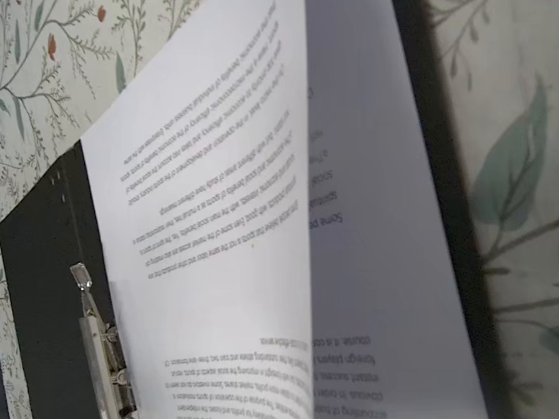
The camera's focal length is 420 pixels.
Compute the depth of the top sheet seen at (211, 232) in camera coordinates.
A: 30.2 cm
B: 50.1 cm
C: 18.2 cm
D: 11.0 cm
C: 18.2 cm
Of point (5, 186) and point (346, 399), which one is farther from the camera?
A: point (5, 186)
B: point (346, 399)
A: point (5, 186)
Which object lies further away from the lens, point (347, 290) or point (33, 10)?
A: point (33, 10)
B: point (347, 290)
A: point (33, 10)
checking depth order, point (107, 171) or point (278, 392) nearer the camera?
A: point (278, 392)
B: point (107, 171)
A: point (278, 392)
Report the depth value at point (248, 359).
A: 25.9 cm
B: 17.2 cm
B: 17.2 cm
